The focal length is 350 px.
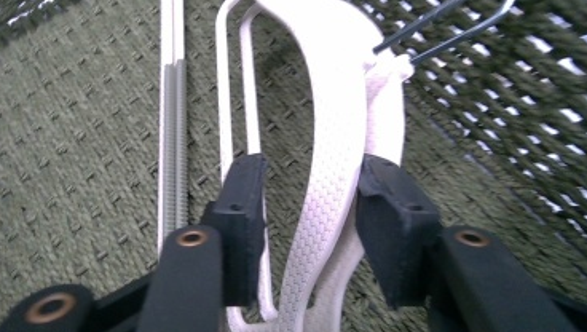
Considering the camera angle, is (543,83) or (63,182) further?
(63,182)

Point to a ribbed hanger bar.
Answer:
[173,131]

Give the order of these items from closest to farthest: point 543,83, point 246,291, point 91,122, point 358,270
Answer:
point 246,291, point 543,83, point 358,270, point 91,122

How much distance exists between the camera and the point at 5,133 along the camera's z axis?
20.8cm

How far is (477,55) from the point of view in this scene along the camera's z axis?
149mm

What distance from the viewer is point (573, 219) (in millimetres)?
170

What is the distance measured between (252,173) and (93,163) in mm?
150

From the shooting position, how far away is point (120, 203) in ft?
0.62

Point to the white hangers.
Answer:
(337,179)

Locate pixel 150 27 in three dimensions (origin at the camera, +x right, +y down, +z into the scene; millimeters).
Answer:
(-98, -95, 231)

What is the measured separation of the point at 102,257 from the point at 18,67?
0.15m

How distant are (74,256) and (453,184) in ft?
0.67

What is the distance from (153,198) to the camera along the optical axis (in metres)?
0.19

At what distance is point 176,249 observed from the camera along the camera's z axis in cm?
6.7

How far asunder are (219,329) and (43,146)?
0.699 ft

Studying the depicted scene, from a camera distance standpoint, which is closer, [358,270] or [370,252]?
[370,252]

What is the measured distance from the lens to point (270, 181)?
193mm

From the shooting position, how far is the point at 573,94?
0.13m

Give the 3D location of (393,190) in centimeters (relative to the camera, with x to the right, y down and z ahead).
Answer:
(2.3, 0.6, 8.2)
